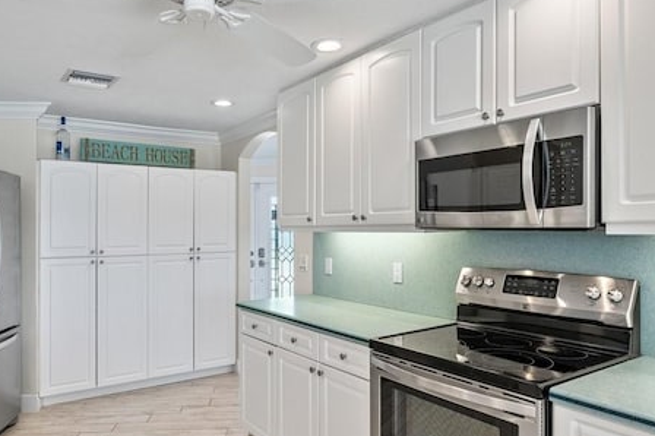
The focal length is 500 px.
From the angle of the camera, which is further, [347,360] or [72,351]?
[72,351]

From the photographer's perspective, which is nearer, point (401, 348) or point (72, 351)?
point (401, 348)

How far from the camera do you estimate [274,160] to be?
6.43 meters

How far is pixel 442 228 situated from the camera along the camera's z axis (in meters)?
2.30

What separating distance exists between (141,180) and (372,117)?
241 centimetres

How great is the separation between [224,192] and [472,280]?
2796 mm

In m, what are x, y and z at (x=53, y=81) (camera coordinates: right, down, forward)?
(-1.79, -0.89, 3.15)

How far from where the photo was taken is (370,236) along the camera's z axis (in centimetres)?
318

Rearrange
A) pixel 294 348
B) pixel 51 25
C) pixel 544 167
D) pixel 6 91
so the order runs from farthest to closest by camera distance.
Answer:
pixel 6 91
pixel 294 348
pixel 51 25
pixel 544 167

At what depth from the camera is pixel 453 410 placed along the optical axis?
6.09 ft

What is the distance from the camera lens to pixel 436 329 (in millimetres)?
2423

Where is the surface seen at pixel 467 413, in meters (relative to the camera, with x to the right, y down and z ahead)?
(0.49, 0.69, 1.81)

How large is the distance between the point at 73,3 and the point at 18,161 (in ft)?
7.16

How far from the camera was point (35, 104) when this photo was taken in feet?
12.1

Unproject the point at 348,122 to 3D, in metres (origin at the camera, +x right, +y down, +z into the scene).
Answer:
(0.11, -0.53, 2.81)

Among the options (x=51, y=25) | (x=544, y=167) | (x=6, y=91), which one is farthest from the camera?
(x=6, y=91)

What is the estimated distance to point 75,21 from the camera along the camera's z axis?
7.35ft

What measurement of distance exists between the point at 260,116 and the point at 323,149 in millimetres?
1489

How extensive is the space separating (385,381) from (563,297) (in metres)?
0.81

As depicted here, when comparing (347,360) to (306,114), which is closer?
(347,360)

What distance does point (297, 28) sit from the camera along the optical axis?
2404mm

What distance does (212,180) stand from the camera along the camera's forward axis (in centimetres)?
461

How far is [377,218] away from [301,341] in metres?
0.78
